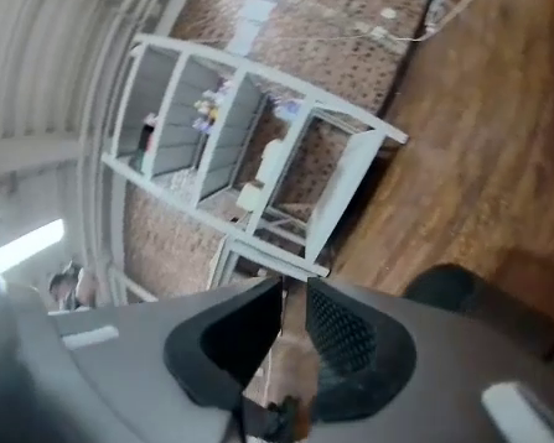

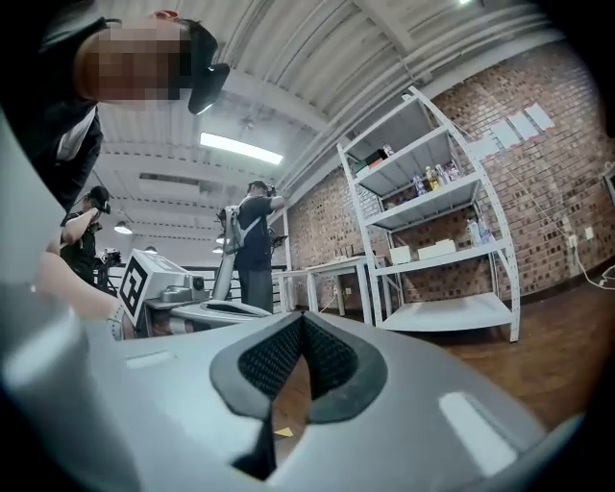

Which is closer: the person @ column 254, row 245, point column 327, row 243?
The person @ column 254, row 245
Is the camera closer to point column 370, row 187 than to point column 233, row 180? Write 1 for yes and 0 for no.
1
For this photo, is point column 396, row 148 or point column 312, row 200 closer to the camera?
Point column 396, row 148
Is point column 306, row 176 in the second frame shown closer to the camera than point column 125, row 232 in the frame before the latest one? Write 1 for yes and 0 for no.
0
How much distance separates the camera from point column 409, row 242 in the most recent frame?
Approx. 1.319 meters
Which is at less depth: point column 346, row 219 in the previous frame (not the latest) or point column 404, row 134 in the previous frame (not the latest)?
Point column 404, row 134 in the previous frame (not the latest)
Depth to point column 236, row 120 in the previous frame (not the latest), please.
Approx. 1.114 meters
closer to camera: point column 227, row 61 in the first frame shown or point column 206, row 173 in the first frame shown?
Point column 227, row 61 in the first frame shown
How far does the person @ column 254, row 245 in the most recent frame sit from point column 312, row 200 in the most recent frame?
Approx. 1.864 meters
